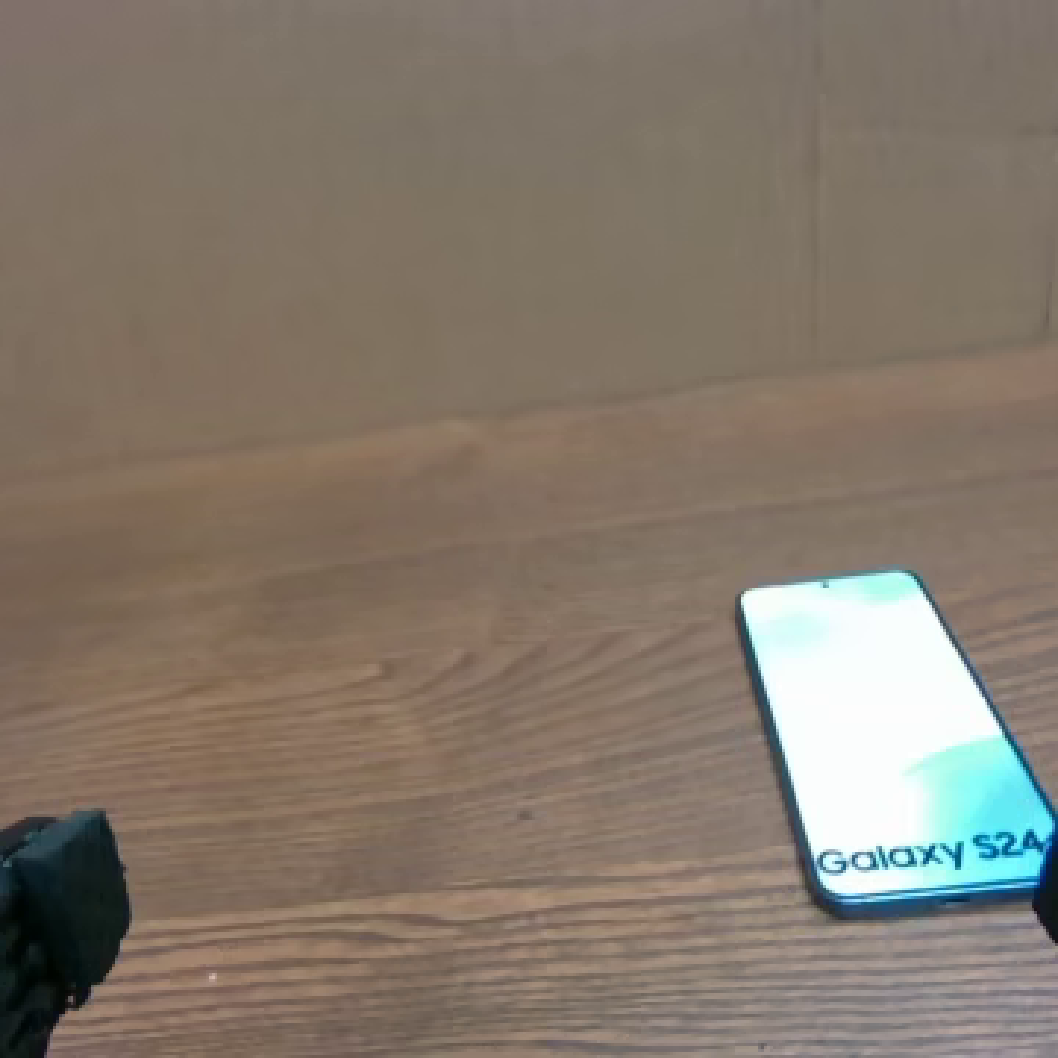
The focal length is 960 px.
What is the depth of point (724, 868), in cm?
29.0
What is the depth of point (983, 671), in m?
0.349
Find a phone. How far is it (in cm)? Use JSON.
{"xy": [921, 812], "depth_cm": 28.8}
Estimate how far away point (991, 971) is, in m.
0.250
